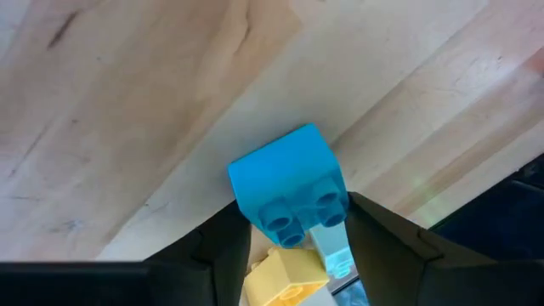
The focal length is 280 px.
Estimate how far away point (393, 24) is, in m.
0.075
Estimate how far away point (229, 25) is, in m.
0.060
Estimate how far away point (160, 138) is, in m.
0.074
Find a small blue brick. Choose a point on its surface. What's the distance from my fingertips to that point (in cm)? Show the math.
Where the fingertips would meet: pixel (299, 203), depth ≈ 11.0 cm
Small blue brick: pixel (286, 177), depth ≈ 8.5 cm
Ahead = object depth − fingertip depth = 8.5 − 11.0 = -2.5 cm
Right of the fingertips ≈ -0.7 cm
Down from the fingertips ≈ -1.2 cm
Total distance = √(ahead² + right² + down²) = √((-2.5)² + (-0.7)² + (-1.2)²) = 2.9 cm
